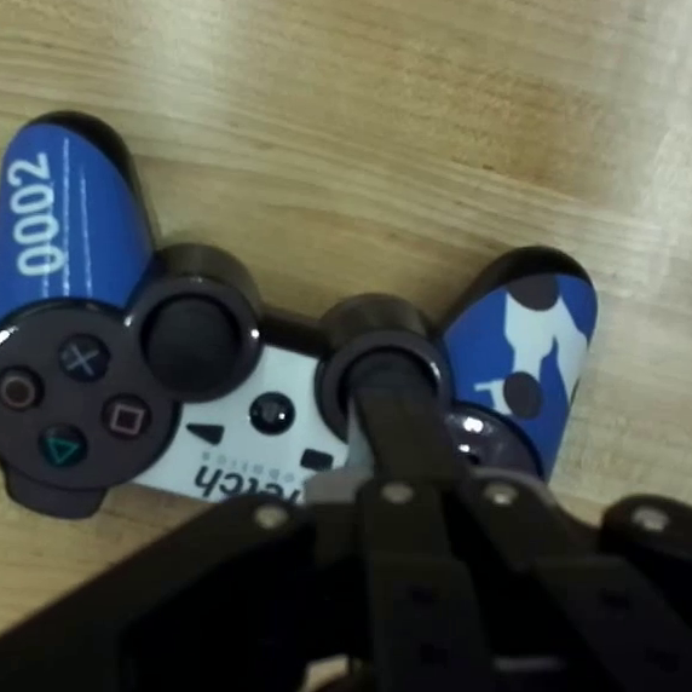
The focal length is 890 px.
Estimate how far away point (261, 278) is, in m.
0.244
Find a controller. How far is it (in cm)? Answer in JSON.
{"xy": [155, 384], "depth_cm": 20.2}
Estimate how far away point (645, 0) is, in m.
0.230
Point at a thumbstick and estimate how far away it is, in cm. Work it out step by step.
Location: (192, 344)
Edge pixels: (177, 298), (207, 393)
Span in the image = √((207 − 177)² + (393 − 298)²) = 100 px
Real span ≈ 2.2 cm
Distance = focal length × real span ÷ span in the image = 890 × 2.2 ÷ 100 = 19.6 cm
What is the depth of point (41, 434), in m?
0.208
